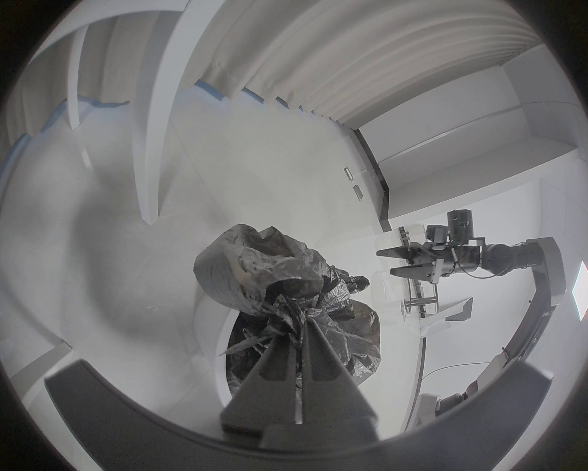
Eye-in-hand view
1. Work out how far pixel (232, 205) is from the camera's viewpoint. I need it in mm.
426
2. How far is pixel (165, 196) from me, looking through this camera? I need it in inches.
12
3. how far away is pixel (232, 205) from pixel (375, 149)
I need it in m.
2.57
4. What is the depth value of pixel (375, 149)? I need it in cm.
212
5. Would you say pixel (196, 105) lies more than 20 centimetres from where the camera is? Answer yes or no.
yes
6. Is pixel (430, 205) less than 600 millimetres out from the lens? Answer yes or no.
no
